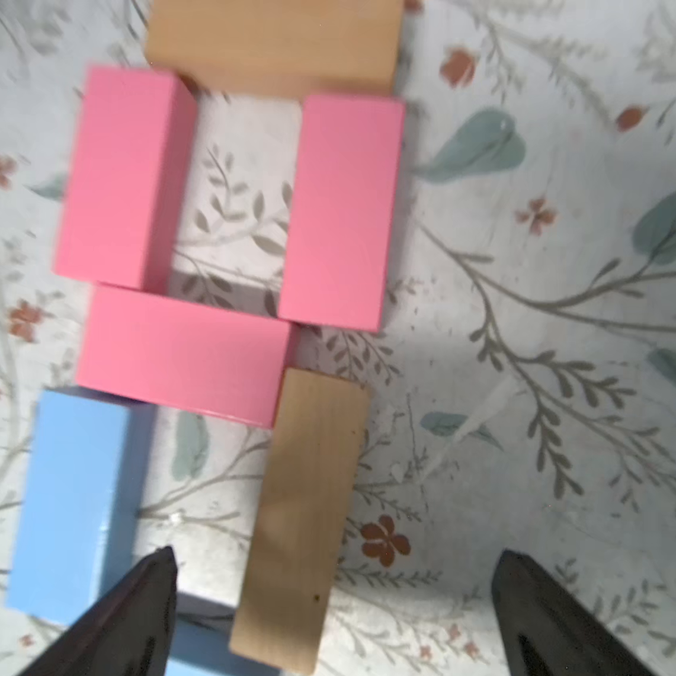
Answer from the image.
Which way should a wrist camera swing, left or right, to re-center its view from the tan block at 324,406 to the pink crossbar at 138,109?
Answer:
left
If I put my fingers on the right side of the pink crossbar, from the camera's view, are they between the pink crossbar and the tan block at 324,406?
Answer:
yes
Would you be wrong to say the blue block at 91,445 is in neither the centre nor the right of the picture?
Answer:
no
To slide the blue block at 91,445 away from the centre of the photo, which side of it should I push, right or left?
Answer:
right
